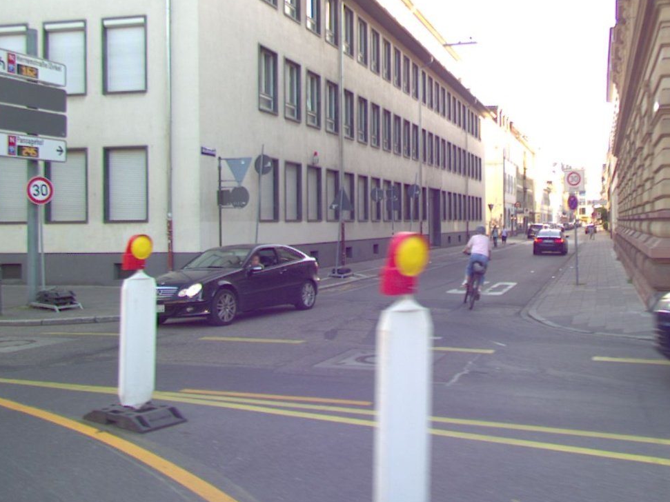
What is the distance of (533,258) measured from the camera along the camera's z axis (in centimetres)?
3221

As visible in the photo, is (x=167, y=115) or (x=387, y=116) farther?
(x=387, y=116)

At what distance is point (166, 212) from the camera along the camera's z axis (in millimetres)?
19080

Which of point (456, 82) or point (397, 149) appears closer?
point (397, 149)

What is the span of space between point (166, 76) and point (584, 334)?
13.5 m

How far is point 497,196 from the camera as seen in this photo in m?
73.6

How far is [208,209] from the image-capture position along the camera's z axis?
19414 millimetres

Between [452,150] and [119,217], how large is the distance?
34.2 m

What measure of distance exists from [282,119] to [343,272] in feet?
17.9

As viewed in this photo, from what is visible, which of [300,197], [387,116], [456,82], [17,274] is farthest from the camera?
[456,82]

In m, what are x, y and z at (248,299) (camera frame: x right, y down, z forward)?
(-1.56, 0.86, 12.98)

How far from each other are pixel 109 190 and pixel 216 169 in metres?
2.94

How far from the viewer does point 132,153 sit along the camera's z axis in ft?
64.4

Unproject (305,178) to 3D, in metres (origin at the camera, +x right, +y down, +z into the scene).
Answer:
(-1.02, -2.56, 25.30)

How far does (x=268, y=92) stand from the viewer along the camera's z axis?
23068 millimetres

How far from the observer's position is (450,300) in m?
14.8

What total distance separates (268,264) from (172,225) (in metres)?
6.09

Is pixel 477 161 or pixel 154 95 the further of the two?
pixel 477 161

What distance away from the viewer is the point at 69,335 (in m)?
10.9

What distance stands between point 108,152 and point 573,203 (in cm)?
1289

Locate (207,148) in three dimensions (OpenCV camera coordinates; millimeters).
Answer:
(-3432, -2742, 19240)

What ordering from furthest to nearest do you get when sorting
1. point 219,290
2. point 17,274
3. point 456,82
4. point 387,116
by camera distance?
point 456,82 > point 387,116 > point 17,274 > point 219,290

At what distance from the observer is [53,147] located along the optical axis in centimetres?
1615
